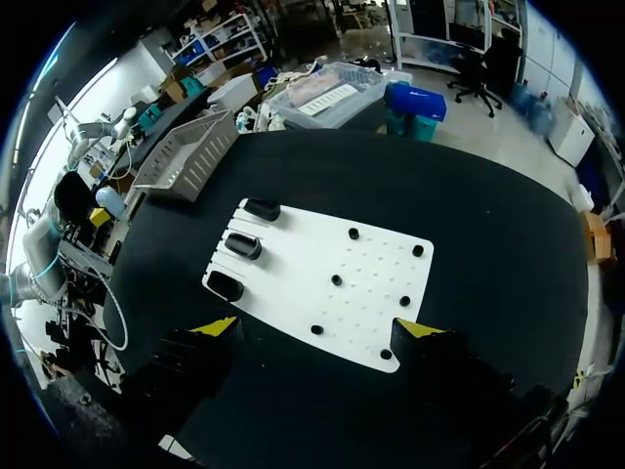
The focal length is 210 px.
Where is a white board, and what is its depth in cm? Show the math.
Position in the image: (291, 293)
Edges: (296, 337), (336, 218)
Size in pixels = sqrt((336 - 296)^2 + (337 - 218)^2) = 126 px
Physical size ≈ 15.7 cm
Distance = focal length * physical size / size in pixels = 210 * 15.7 / 126 = 26.2 cm
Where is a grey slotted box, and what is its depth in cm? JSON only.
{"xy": [174, 158], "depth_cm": 53.9}
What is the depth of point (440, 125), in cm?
125.6
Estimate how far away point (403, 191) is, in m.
0.267
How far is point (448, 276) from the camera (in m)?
0.208
